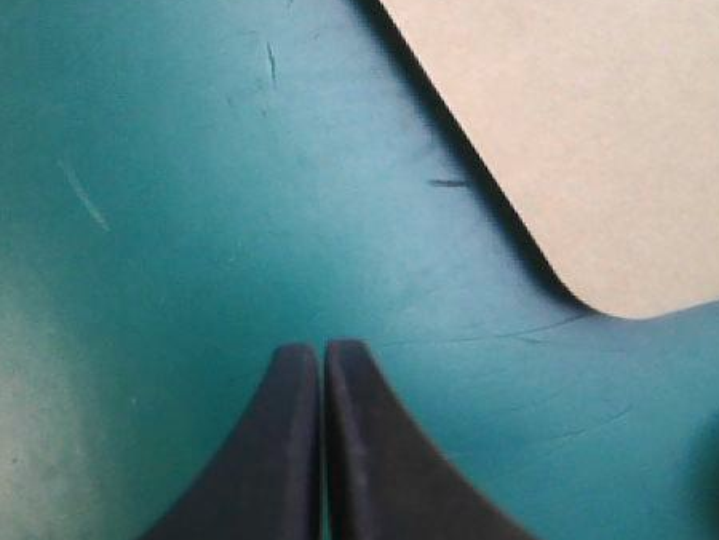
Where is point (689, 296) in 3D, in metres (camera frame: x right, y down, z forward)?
(0.074, 0.005, 0.185)

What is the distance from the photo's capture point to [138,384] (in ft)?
0.583

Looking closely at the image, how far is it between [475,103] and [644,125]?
0.129ft

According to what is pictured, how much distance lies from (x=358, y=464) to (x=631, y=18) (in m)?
0.143

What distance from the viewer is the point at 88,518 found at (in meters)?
0.177

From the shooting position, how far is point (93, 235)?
17.7 cm

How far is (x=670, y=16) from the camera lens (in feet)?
0.611

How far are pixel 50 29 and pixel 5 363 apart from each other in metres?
0.077

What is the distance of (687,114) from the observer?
0.186m

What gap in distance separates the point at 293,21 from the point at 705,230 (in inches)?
4.17

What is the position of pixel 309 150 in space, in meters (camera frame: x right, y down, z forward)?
(-0.012, -0.027, 0.180)

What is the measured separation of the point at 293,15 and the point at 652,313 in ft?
0.350

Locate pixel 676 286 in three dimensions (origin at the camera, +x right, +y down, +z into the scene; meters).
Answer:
(0.071, 0.003, 0.185)

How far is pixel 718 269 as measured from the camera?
7.31 inches

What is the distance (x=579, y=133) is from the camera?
0.605 feet

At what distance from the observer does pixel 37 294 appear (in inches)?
6.95

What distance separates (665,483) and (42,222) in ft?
0.493

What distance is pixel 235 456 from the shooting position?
8.7cm
